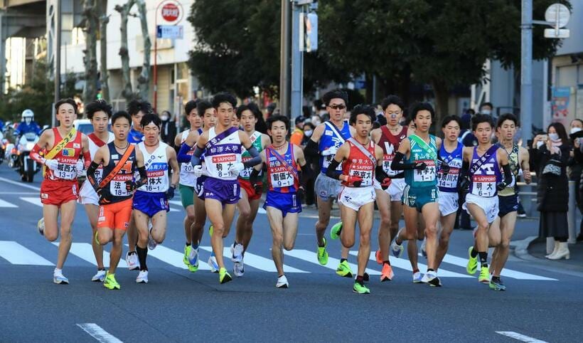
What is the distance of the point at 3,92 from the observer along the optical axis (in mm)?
69875

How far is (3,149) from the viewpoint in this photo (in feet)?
140

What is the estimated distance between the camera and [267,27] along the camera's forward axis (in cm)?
4462

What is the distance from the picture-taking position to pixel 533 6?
3403cm

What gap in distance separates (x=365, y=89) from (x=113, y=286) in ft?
139

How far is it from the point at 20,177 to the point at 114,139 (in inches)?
947

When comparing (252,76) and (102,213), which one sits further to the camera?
(252,76)

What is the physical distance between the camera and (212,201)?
12.8m

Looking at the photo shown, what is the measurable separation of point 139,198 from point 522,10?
13636 mm

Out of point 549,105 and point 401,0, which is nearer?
point 401,0

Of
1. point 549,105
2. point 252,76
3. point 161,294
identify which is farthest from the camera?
point 252,76

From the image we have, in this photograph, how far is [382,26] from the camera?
114ft

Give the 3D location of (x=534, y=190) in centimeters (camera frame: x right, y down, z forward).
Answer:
(522, 40, 2709)

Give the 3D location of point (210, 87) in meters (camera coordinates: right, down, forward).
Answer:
(-3.29, -3.43, 51.38)

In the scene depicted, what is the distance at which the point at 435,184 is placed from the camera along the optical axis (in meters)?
12.9

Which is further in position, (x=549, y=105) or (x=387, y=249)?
(x=549, y=105)

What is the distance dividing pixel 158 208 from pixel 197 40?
40.8 m

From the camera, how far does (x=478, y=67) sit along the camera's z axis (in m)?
36.2

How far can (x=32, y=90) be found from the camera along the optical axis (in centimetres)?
5916

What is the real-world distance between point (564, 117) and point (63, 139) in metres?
29.9

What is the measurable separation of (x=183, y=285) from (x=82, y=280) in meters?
1.10

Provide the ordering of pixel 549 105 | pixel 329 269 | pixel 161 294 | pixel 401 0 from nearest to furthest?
pixel 161 294 → pixel 329 269 → pixel 401 0 → pixel 549 105

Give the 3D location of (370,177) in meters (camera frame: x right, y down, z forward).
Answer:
(0.79, 0.06, 12.55)
